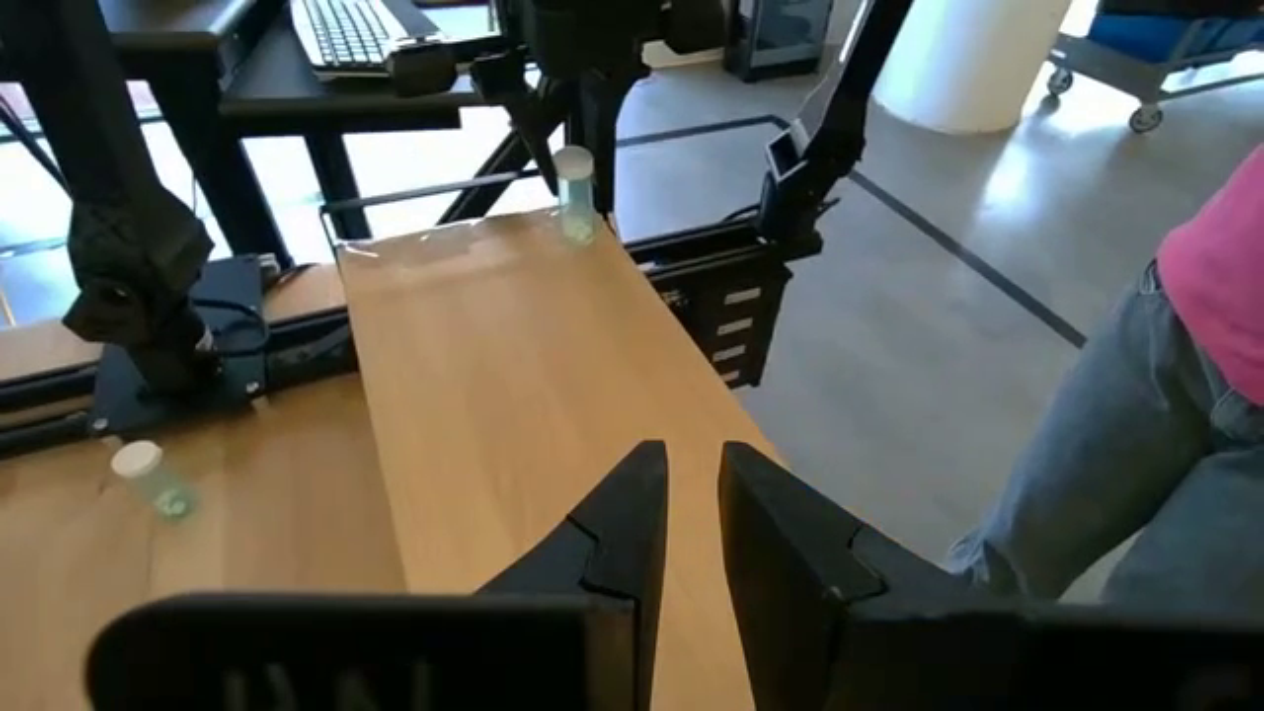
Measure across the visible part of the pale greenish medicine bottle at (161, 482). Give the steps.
Physical size ≈ 6.8 cm
Endpoints: (123, 447), (193, 511)
Size in the image = √((193 - 123)² + (511 - 447)²) = 95 px
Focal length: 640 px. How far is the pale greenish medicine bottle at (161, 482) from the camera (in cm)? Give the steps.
Distance from the camera = focal length · physical size / size in the image = 640 · 6.8 / 95 = 45.8 cm
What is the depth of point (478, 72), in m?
0.336
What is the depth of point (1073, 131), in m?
3.096
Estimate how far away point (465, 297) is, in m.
0.433
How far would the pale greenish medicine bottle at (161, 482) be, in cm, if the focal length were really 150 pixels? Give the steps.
Distance from the camera = focal length · physical size / size in the image = 150 · 6.8 / 95 = 10.7 cm
